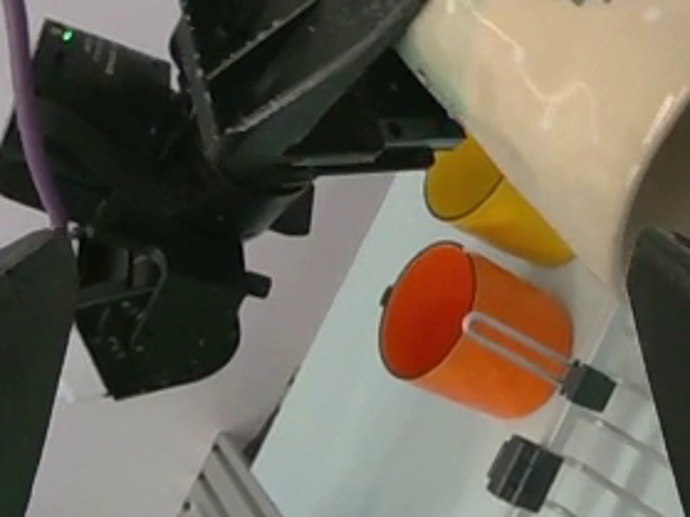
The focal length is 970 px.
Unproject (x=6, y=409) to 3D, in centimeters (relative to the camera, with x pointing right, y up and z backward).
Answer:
(-4.3, -1.9, -12.5)

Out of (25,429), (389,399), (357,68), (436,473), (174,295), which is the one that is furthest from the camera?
(389,399)

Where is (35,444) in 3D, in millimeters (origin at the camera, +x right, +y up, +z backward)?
(-42, -25, -137)

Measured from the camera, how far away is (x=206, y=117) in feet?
0.91

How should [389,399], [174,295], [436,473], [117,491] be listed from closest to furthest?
[174,295] → [436,473] → [389,399] → [117,491]

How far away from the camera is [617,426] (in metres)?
0.54

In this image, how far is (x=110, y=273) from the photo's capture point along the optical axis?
0.39 metres

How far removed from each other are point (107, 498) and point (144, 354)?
54.7 centimetres

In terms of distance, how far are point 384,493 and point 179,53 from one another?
1.531 feet

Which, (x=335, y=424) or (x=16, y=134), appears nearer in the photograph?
(x=16, y=134)

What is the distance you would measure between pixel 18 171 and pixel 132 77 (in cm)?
5.5

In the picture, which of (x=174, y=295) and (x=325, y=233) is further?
(x=325, y=233)

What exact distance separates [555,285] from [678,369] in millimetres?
505

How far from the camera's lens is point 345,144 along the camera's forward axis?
300 millimetres

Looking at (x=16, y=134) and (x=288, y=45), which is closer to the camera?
(x=288, y=45)

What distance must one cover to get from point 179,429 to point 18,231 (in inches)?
9.45

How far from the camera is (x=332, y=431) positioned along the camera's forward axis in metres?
0.79

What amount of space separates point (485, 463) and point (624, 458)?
11.2 cm

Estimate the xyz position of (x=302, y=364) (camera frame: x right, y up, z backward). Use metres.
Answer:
(-0.037, -0.091, -0.870)

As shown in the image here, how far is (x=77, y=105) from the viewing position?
36.4 centimetres

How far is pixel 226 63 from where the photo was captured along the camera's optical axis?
27.3 cm

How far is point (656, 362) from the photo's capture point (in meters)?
0.14

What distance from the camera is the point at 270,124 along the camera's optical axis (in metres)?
0.26
